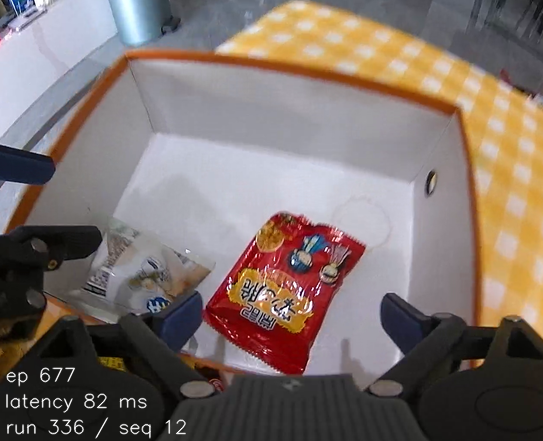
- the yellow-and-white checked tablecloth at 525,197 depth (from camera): 303 mm.
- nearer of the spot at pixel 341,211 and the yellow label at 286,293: The yellow label at 286,293.
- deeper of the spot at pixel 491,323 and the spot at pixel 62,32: The spot at pixel 62,32.
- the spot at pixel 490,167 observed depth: 322 mm.
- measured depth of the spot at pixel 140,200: 299 mm.
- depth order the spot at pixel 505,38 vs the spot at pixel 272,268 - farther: The spot at pixel 505,38.
